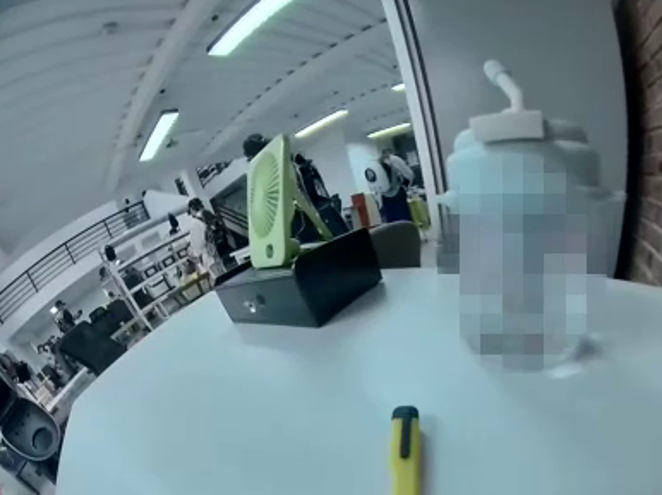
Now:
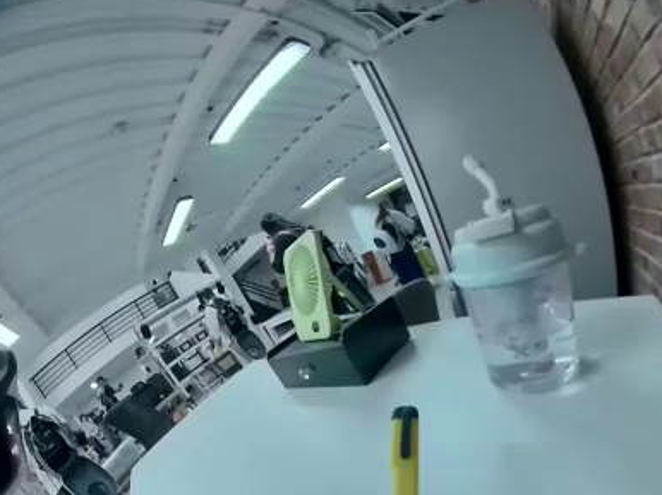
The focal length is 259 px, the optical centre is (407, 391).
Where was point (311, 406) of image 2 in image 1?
[259, 346]
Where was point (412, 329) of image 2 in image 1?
[386, 272]
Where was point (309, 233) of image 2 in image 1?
[279, 138]
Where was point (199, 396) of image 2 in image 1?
[157, 325]
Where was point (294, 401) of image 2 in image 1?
[240, 339]
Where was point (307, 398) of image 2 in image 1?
[255, 336]
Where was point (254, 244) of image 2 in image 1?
[238, 168]
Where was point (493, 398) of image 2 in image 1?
[469, 365]
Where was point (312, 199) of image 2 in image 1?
[309, 129]
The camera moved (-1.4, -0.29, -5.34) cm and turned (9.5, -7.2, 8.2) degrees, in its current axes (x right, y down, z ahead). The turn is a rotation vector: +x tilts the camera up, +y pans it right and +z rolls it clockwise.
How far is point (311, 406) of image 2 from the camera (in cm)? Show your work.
Same point in image 1: (259, 346)
Lens distortion: too large to triangulate
Depth by eye: about 37.9 cm
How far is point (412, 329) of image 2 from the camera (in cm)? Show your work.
Same point in image 1: (386, 272)
Lens distortion: small
Without the rotation = (386, 272) rotated by (-9.5, 7.2, -8.2) degrees = (406, 323)
Shift in x = 406 - 412 = -6 px, too small to triangulate
Depth by eye: about 48.5 cm
